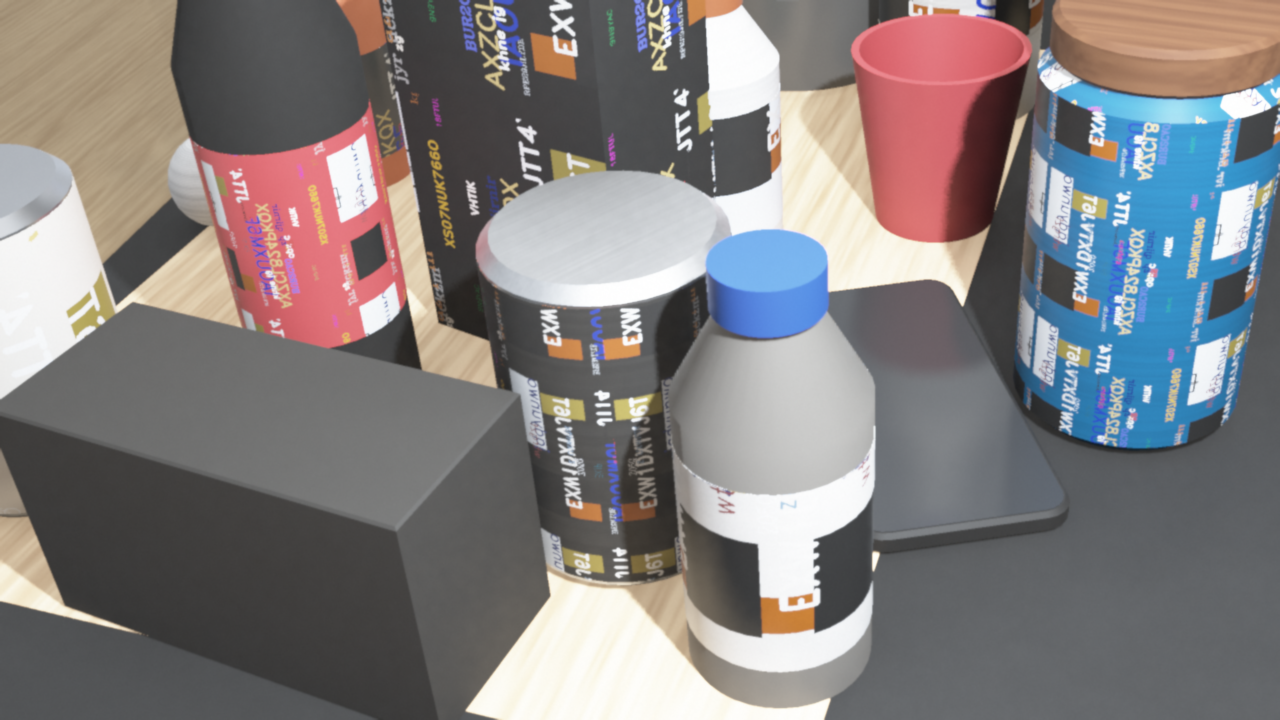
How far are the can at (600, 356) and the cup at (938, 124) from each other in inches? 9.1 inches.
Given the cup at (938, 124) and the can at (600, 356), return the one closer to the camera. The can.
The phone at (943, 424) — depth in inches? 19.8 inches.
Estimate the camera's range to pixel (292, 301). Measure in inches. 19.7 inches.
The jar at (1147, 216) vs pixel (402, 562), which is nearer the lens? Pixel (402, 562).
Can you tell how far pixel (460, 412) is from the camera in inches? 16.1 inches.
what is distance between pixel (226, 675) and pixel (550, 596)
Measure in inches. 3.9 inches.
